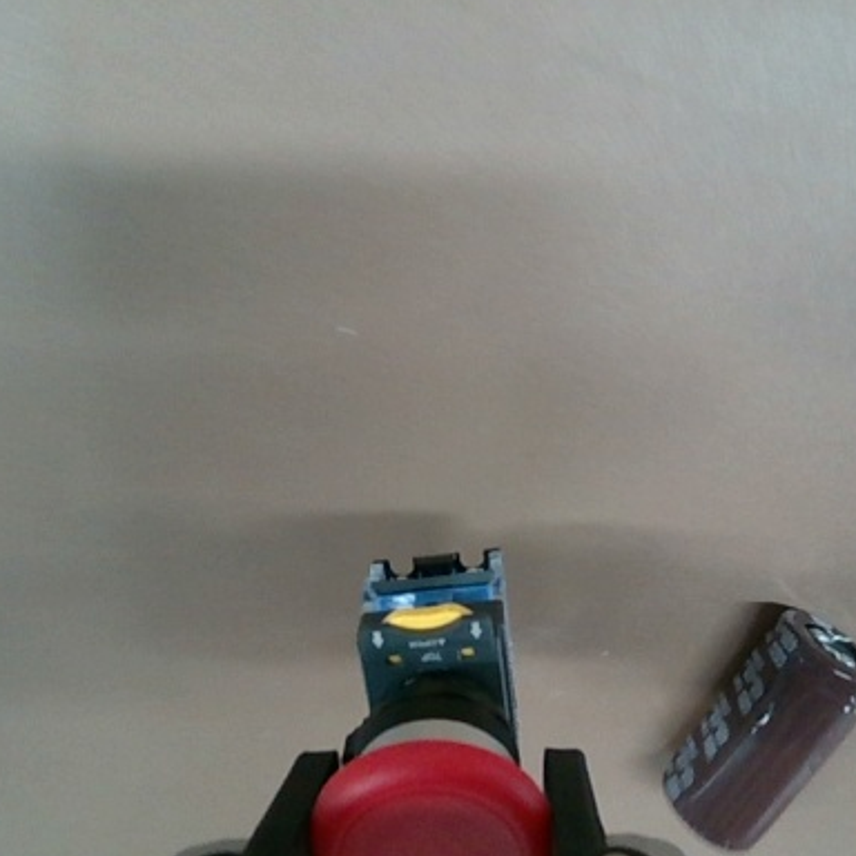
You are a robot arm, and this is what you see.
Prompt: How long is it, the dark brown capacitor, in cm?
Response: 6.5

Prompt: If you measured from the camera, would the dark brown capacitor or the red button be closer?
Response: red button

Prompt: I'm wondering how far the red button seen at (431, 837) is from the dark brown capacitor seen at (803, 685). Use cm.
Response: 12.1

